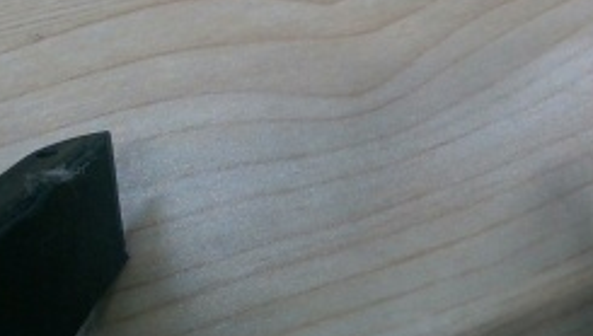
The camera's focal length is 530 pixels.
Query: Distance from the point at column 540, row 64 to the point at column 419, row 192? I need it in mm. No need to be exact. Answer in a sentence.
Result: The distance is about 41 mm.
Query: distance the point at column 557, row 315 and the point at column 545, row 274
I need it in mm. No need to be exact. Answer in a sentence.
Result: I get 7 mm.
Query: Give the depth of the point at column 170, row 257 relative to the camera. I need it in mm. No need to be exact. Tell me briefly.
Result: Close to 100 mm.
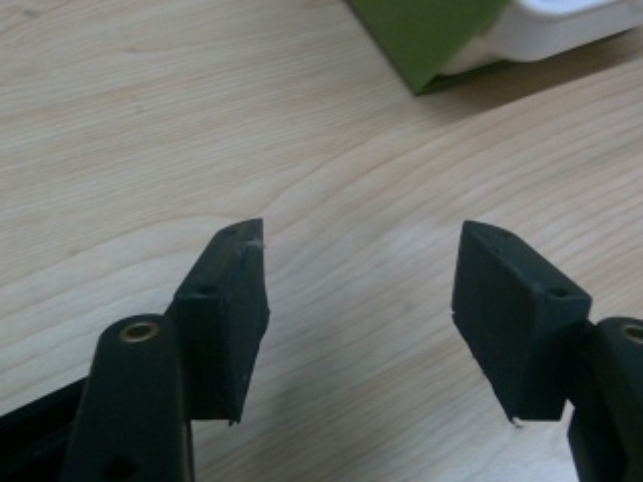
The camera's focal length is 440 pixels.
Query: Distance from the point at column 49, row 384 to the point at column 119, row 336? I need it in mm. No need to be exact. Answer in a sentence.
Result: The distance is about 92 mm.
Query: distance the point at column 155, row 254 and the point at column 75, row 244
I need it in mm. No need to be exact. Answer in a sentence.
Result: I get 30 mm.
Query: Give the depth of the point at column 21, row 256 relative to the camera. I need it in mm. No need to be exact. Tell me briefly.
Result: Close to 156 mm.
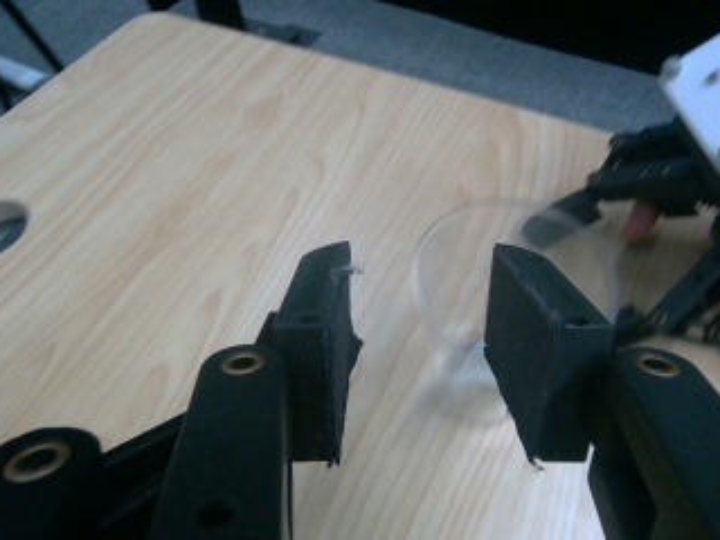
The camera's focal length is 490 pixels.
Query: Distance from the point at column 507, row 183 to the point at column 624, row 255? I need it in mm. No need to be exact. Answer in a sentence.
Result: The distance is about 82 mm.
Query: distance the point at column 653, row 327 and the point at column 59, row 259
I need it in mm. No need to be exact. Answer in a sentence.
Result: I get 329 mm.
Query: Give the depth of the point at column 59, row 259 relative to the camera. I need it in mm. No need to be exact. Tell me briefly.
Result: Close to 305 mm.
